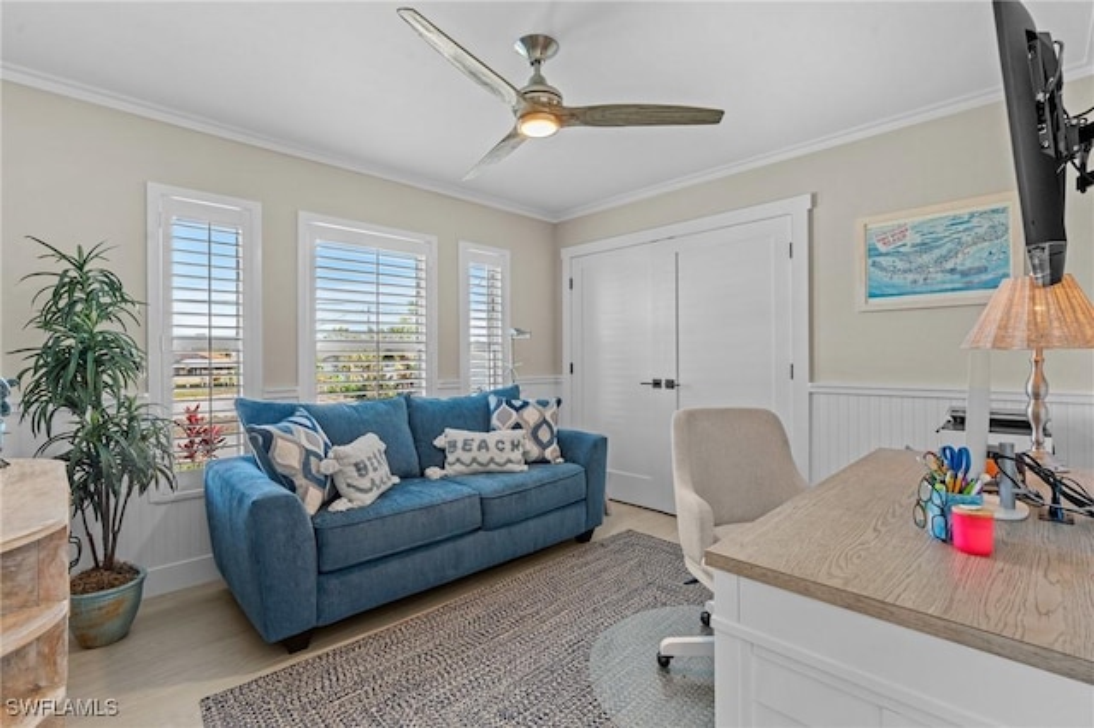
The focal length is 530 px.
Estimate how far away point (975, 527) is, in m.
1.059
